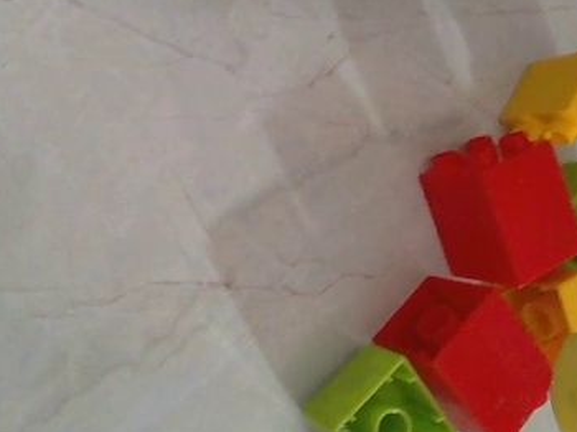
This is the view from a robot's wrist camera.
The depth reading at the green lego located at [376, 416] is 19cm.
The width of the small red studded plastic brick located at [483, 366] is 3cm.
